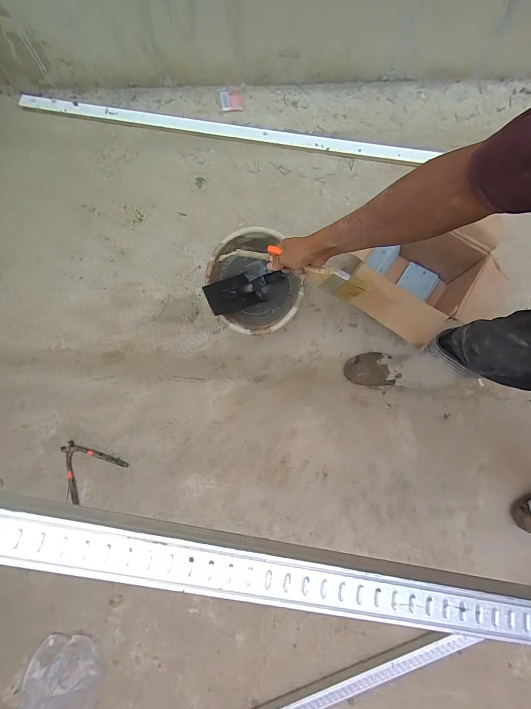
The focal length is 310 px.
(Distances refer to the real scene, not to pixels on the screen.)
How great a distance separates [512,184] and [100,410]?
42.88 inches

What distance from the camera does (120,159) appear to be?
3.682ft

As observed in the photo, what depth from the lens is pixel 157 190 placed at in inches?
43.60

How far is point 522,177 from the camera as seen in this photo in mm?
284

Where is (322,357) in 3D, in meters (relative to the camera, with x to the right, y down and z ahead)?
(0.183, 0.007, 1.013)

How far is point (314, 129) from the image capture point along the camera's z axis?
116.5cm

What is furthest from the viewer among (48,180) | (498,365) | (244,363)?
(48,180)

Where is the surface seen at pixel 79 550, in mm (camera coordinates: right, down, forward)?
(-138, 144, 228)

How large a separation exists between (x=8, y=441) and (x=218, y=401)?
2.226ft

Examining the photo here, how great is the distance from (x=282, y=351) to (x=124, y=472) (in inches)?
24.92

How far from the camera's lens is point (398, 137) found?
1.16 m

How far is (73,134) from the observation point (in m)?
1.12

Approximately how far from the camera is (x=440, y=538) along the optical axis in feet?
2.95

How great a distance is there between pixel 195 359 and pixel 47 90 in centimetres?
125.8

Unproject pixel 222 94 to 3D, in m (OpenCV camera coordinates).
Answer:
(-0.170, -1.013, 1.149)

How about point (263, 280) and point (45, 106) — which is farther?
point (45, 106)

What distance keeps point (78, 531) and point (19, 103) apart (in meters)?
1.67

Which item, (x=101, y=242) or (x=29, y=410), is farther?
(x=101, y=242)

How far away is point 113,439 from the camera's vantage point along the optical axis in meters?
0.97

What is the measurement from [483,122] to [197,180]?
1.12 meters

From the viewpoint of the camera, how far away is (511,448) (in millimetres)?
980

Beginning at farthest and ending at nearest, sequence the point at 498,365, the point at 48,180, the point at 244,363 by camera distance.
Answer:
the point at 48,180
the point at 244,363
the point at 498,365

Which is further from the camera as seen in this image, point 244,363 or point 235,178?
point 235,178
